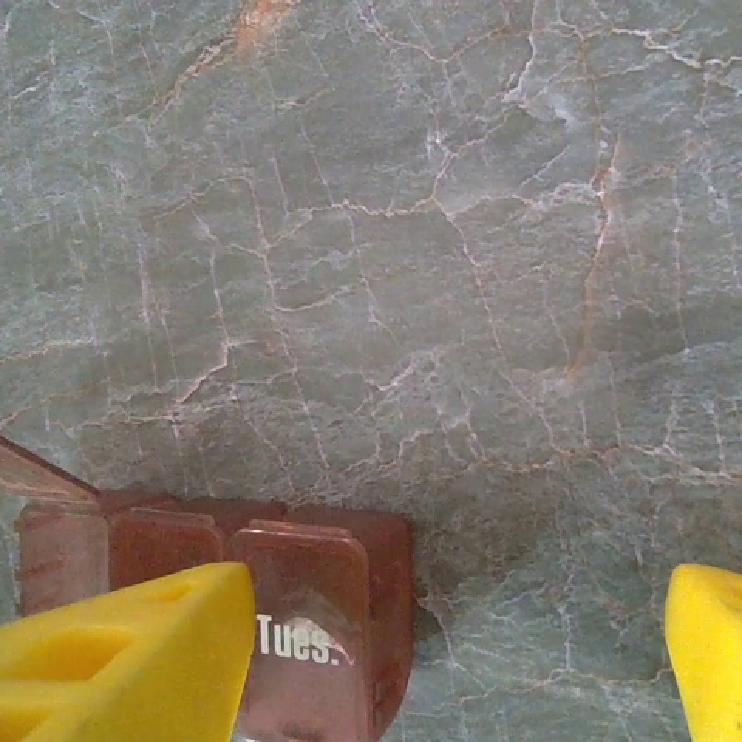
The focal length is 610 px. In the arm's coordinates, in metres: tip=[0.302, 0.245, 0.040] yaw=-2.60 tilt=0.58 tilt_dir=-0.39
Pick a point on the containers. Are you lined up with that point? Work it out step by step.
Containers: pixel (314, 588)
Where the gripper would land: (505, 551)
Error right in the image ≈ -0.026 m
Error up in the image ≈ -0.002 m
Image right, in the arm's axes = (cos(yaw), sin(yaw)) = (cos(-2.60), sin(-2.60)) = (-0.857, -0.516)
Image up, in the arm's axes = (-sin(yaw), cos(yaw)) = (0.516, -0.857)
Move = error right × image right + error up × image up = -0.026 × (-0.857, -0.516) + (-0.002) × (0.516, -0.857) = (0.021, 0.015) m
New position = tip + move = (0.302, 0.245) + (0.021, 0.015) = (0.323, 0.260) m
Length of the move = √(0.021² + 0.015²) = 0.026 m
Lined up (within 0.02 m)? 0.026 ≥ 0.02, so no
